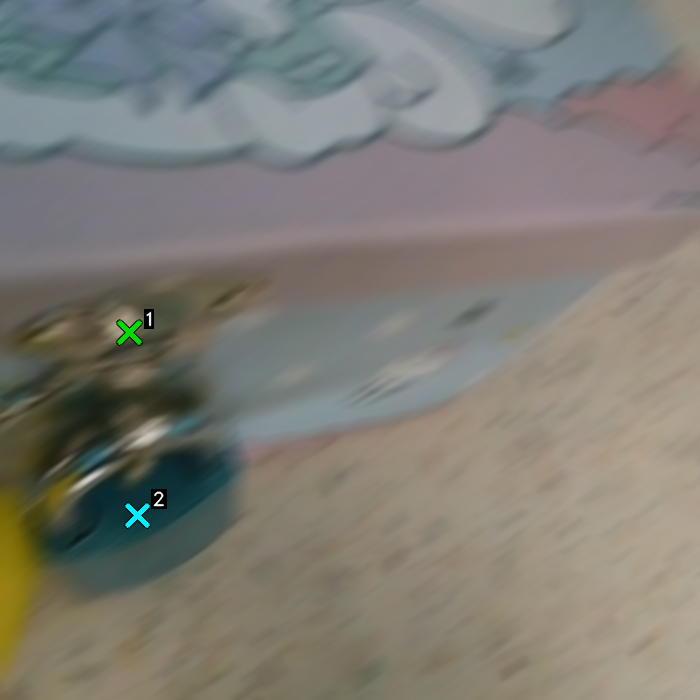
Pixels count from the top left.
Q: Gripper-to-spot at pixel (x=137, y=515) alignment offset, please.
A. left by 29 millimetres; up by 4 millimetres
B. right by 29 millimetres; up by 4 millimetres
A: A
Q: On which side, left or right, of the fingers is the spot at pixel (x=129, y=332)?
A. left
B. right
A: A
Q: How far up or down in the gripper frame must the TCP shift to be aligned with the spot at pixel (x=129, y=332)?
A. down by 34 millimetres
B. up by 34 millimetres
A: B
